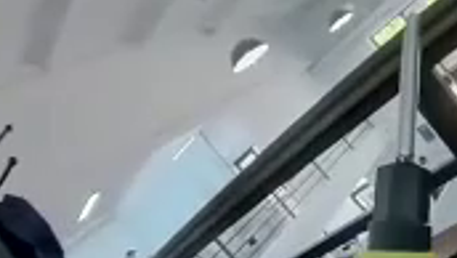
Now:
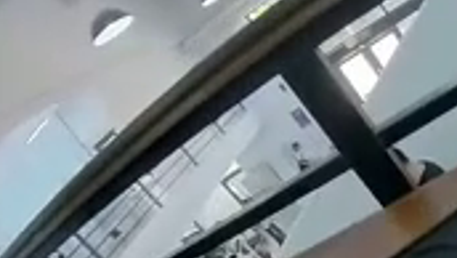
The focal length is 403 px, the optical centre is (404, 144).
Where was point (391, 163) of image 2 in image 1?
out of view
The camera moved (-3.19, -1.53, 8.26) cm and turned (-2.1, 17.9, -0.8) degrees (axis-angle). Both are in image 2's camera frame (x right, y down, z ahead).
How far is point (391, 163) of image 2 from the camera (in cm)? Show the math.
Same point in image 1: out of view, so can't triangulate
Depth by eye ≈ 58.7 cm
